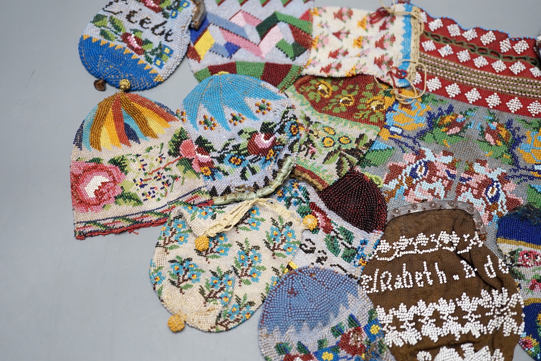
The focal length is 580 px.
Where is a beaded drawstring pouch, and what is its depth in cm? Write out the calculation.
Location: (131, 167)
Endpoints: (101, 233), (159, 104)
Size in the image = √((159 − 101)² + (233 − 104)²) = 141 px
Actual size ≈ 13.0 cm
Depth = focal length × actual size ÷ size in the image = 580 × 13.0 ÷ 141 = 53.5 cm
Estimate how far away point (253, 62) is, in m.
0.568
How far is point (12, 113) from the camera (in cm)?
54.8
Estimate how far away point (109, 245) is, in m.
0.516
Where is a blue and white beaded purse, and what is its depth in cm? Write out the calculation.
Location: (240, 136)
Endpoints: (218, 74), (262, 196)
Size in the image = √((262 − 218)² + (196 − 74)²) = 130 px
Actual size ≈ 12.0 cm
Depth = focal length × actual size ÷ size in the image = 580 × 12.0 ÷ 130 = 53.5 cm
